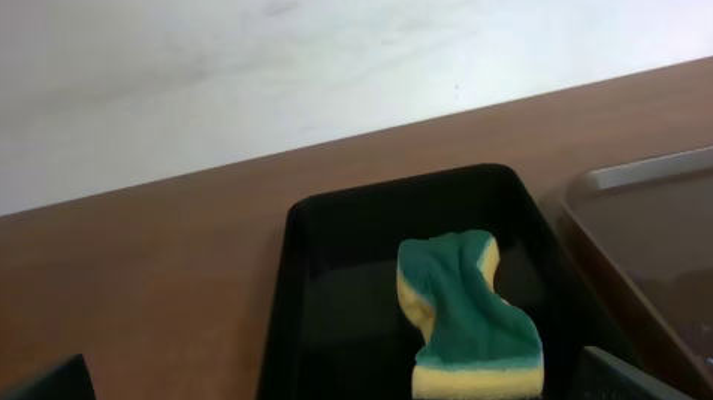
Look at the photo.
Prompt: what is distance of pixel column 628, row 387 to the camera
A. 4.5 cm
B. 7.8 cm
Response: B. 7.8 cm

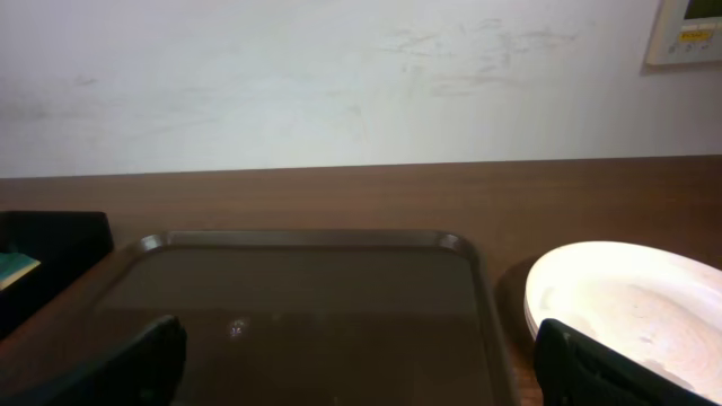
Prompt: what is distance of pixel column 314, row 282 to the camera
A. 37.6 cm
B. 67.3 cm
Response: A. 37.6 cm

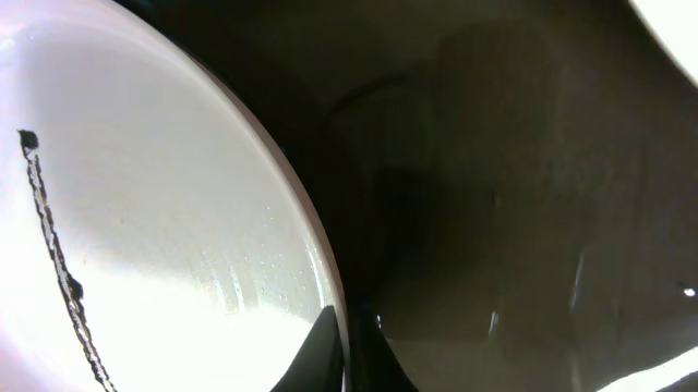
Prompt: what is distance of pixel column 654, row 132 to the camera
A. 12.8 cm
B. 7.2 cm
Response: B. 7.2 cm

